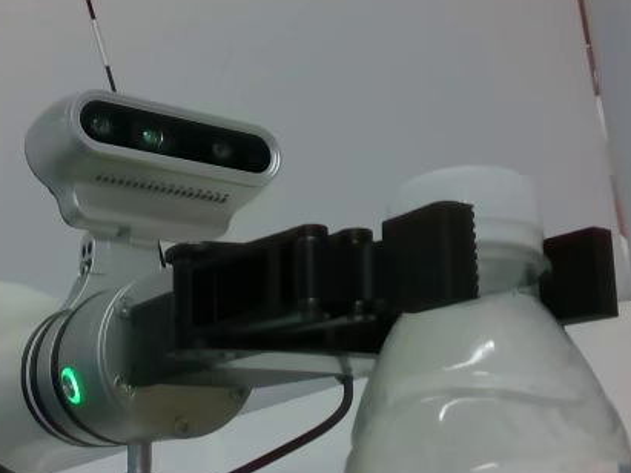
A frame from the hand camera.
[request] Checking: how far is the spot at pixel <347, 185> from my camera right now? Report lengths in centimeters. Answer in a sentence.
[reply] The camera is 79.2 centimetres from the spot at pixel <347, 185>.
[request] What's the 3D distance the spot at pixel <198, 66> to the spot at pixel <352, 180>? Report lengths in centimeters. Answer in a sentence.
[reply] That's roughly 15.9 centimetres.
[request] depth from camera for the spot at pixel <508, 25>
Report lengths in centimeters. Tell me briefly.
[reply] Around 79.9 centimetres.
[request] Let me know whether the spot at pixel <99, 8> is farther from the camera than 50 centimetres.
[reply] Yep
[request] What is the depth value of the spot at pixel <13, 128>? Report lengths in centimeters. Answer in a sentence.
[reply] It's about 72.8 centimetres away.
